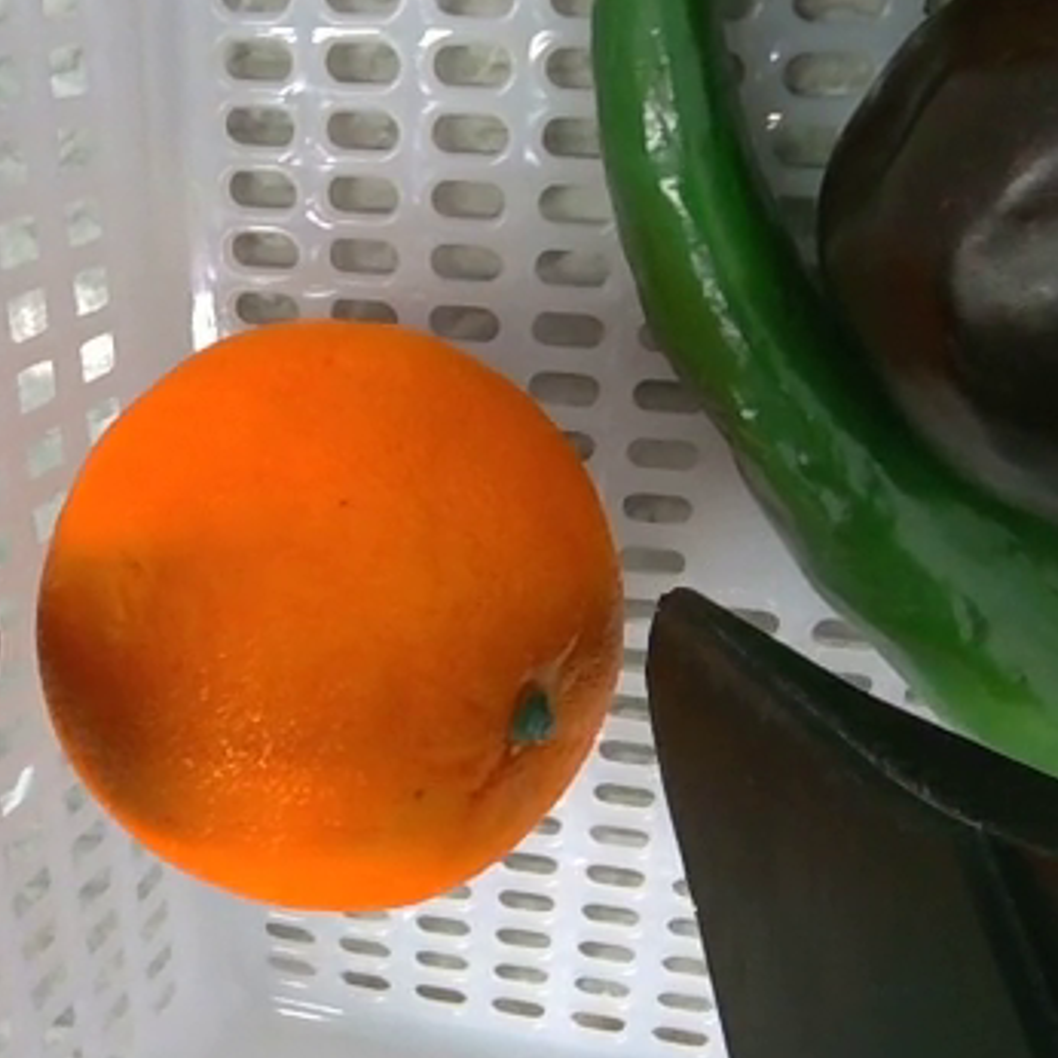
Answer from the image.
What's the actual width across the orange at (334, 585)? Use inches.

approximately 2.7 in

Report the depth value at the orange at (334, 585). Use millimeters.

approximately 132 mm

